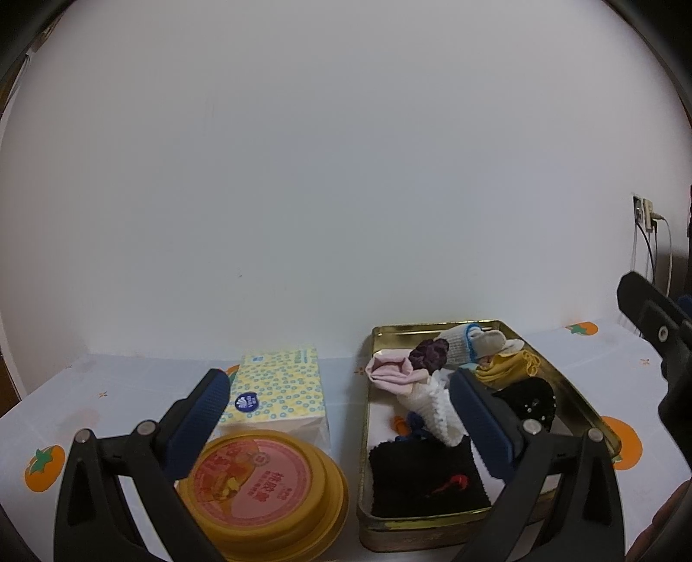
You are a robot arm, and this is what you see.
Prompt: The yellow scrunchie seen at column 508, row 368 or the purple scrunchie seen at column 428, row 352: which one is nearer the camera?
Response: The yellow scrunchie.

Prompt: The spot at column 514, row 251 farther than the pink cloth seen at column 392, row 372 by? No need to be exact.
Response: About 0.11 m.

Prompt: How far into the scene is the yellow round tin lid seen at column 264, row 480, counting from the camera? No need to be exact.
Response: About 0.13 m.

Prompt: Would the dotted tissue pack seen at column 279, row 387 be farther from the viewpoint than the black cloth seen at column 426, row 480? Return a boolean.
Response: True

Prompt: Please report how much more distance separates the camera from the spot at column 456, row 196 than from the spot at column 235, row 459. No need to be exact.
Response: About 0.19 m.

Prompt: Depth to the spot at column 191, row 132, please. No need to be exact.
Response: About 0.29 m.

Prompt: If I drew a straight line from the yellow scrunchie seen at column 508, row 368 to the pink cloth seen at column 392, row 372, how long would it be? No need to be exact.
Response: About 0.12 m.

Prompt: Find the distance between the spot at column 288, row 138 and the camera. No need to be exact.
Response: About 0.30 m.

